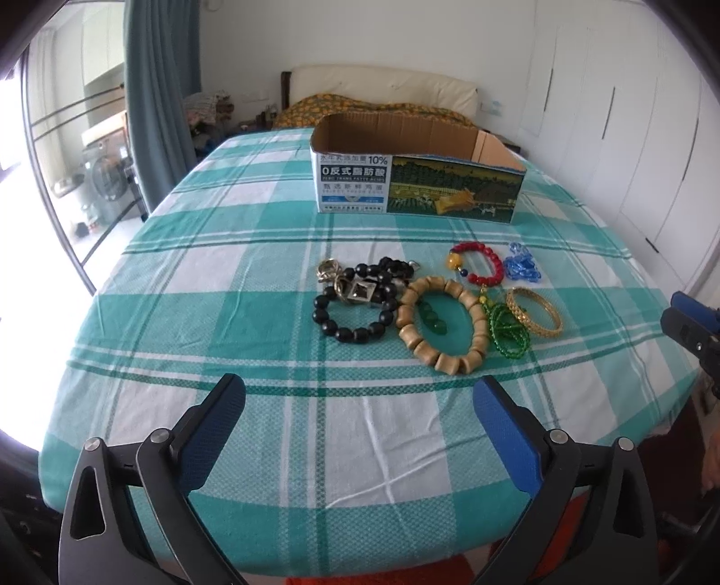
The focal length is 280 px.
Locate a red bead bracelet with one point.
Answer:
(479, 266)

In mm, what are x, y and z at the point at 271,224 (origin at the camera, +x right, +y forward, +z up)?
(-105, 319, 90)

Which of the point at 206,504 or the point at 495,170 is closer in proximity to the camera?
the point at 206,504

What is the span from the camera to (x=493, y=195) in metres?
0.318

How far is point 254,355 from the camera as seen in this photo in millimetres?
195

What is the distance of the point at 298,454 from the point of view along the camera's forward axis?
14.8 centimetres

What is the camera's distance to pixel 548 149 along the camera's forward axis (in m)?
1.876

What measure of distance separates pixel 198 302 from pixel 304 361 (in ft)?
0.396

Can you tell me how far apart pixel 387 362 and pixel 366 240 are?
0.151 m

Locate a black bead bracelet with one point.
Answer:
(353, 315)

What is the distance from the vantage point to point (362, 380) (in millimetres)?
187

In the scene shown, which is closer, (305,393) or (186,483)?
(186,483)

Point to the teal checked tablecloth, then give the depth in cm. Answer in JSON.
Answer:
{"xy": [225, 315], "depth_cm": 21.9}

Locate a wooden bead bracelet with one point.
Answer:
[443, 324]

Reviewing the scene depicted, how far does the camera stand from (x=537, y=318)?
230 millimetres

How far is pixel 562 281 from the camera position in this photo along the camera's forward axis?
0.891 feet

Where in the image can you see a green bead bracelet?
(509, 331)

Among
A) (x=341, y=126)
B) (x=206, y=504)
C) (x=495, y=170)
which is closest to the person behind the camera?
(x=206, y=504)

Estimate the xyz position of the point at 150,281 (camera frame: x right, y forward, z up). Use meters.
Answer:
(-0.227, 0.244, 0.019)

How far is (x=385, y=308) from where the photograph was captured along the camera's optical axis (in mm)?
220

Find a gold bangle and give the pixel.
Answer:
(536, 313)

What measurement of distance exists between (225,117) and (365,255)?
2.489 meters

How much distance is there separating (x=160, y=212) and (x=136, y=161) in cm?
145.1
